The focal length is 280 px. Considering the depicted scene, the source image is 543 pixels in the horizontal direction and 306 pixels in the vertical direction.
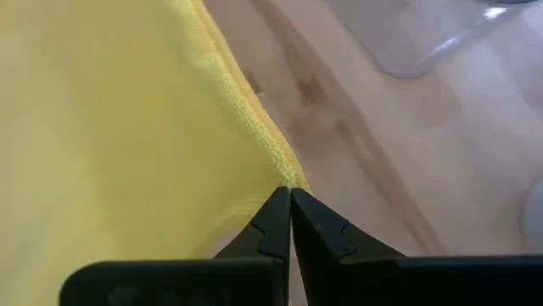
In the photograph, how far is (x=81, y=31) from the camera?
24.1cm

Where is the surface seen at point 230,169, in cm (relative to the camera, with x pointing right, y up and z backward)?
(-3.1, -1.3, -21.5)

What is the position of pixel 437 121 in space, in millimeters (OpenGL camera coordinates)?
(131, 25, -216)

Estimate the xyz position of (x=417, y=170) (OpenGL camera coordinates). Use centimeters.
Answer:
(11.3, -1.3, -21.1)

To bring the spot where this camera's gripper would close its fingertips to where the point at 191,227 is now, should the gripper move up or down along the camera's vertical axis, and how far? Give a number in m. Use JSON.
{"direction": "down", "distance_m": 0.039}

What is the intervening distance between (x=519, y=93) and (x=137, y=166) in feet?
1.017

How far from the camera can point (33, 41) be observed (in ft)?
0.795

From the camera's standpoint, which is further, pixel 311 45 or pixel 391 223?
pixel 311 45

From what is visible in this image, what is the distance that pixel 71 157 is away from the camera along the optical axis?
0.228 meters

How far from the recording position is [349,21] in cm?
23.3

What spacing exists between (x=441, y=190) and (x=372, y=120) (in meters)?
0.074

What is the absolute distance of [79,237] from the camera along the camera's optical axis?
21.8 cm

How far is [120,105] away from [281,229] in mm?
214

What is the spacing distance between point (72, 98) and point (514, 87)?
1.189 feet

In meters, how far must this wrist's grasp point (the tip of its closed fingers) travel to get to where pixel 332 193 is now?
0.110

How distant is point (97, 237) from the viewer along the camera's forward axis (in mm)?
217

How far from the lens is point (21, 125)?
0.232 m

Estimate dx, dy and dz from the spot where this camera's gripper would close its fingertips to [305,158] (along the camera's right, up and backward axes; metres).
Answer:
(0.017, 0.014, -0.108)

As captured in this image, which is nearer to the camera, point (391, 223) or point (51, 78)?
point (391, 223)

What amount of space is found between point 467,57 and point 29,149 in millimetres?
369

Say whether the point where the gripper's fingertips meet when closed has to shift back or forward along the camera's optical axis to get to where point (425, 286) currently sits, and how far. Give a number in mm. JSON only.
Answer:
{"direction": "back", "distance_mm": 73}

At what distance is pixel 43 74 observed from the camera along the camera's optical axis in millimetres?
237

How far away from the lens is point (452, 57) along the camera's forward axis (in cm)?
22.3

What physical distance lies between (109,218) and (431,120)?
26.7cm
